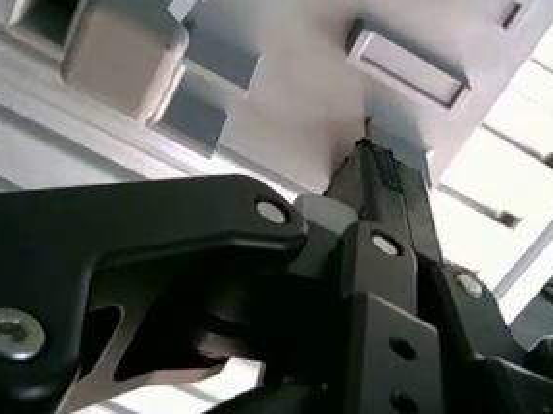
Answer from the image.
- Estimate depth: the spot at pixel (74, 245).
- About 4 inches.
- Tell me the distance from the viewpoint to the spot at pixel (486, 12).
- About 13 inches.
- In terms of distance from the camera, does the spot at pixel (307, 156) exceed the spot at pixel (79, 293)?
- Yes.
